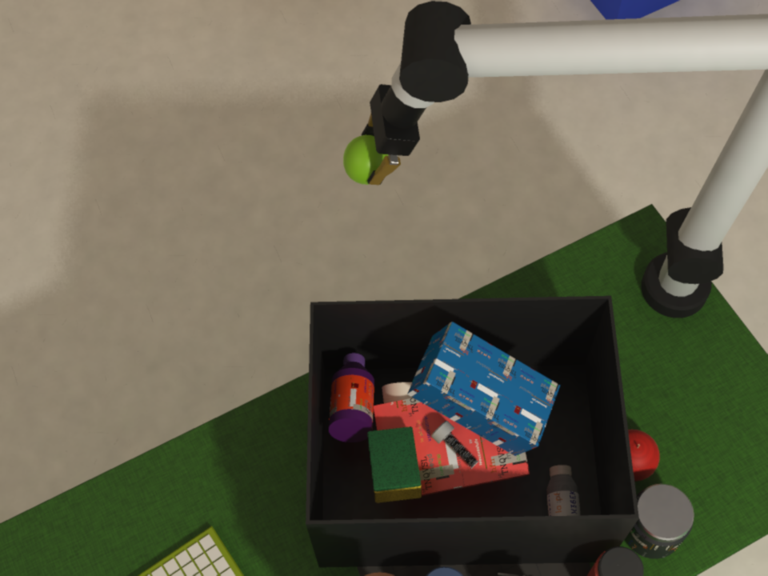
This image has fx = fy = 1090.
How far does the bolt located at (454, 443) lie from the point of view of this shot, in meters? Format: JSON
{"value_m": 1.44}
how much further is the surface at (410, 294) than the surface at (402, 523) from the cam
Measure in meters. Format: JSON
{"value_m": 1.12}
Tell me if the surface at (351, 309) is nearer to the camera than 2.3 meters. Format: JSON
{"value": true}
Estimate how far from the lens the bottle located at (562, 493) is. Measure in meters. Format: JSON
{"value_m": 1.50}
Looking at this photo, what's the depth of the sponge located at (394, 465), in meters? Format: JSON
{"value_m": 1.41}
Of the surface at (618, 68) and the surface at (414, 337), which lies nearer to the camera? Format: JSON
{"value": "surface at (618, 68)"}
